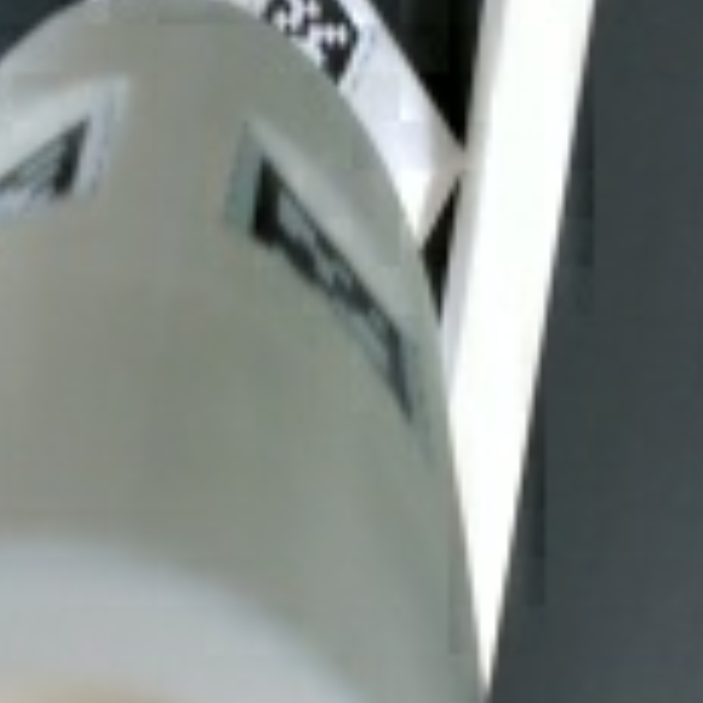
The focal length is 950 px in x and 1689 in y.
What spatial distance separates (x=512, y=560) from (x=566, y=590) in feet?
0.057

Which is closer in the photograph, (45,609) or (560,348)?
(45,609)

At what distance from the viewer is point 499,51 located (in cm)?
22.2

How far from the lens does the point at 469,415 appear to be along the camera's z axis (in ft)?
0.771

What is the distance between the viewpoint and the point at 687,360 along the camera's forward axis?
266 millimetres

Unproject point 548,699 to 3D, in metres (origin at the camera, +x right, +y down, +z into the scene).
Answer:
(0.059, 0.058, 0.282)

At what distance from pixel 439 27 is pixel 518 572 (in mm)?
91

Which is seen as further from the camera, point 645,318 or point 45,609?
point 645,318

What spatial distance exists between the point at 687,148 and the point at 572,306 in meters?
0.039

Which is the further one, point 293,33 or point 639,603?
point 639,603

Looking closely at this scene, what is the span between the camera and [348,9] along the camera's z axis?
235mm

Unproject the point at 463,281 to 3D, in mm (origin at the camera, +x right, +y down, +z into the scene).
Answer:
(28, -10, 234)

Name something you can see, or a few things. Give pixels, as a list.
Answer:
- shade [148, 415]

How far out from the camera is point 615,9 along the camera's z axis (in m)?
0.250

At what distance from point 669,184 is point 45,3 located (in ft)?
0.545

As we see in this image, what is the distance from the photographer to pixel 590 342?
264 millimetres

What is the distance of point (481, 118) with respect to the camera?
0.234 metres

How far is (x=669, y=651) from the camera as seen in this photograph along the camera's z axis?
0.280 m
